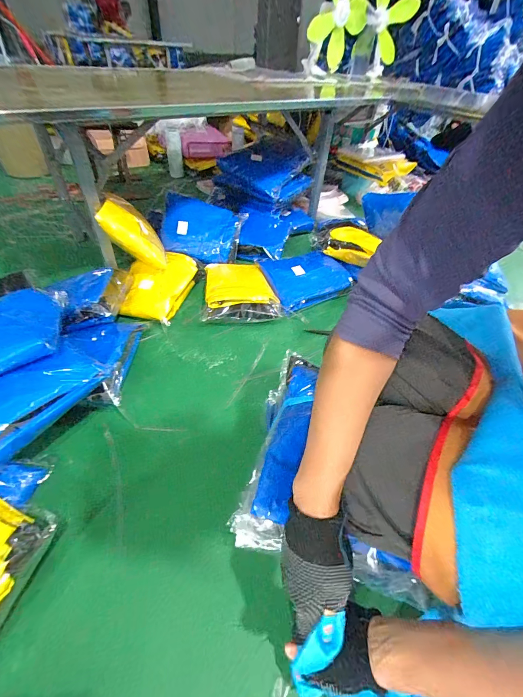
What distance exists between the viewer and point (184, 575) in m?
0.464

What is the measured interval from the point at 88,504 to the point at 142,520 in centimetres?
9.6

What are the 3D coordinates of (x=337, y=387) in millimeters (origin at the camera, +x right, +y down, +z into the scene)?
(75, 39, 299)

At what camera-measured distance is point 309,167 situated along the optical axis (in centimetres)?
122.9

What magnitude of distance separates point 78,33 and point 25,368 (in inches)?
98.02

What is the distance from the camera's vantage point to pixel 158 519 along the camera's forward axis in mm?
509

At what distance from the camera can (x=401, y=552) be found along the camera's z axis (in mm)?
293

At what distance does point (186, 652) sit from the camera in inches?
16.15

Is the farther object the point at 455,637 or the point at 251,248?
the point at 251,248

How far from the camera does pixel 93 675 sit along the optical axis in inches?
15.17

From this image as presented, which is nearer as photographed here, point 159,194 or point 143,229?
point 143,229

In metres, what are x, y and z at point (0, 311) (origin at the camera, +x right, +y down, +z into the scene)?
(-0.488, -0.068, 0.564)

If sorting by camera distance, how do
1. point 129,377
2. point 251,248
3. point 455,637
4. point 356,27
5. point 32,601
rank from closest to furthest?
point 455,637
point 32,601
point 129,377
point 251,248
point 356,27

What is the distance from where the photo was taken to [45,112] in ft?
1.545

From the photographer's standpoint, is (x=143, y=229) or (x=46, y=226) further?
(x=46, y=226)

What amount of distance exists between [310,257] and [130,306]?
572mm

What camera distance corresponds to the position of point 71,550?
47.0cm

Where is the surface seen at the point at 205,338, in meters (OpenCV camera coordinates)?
(-0.150, -0.026, 0.810)

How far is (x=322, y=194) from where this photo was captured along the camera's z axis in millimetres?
1393

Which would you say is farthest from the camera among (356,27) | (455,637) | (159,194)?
(356,27)

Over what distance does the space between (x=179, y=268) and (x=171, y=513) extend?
64.8cm

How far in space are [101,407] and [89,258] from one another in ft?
2.320

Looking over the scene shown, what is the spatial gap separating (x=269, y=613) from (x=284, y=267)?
2.684 ft
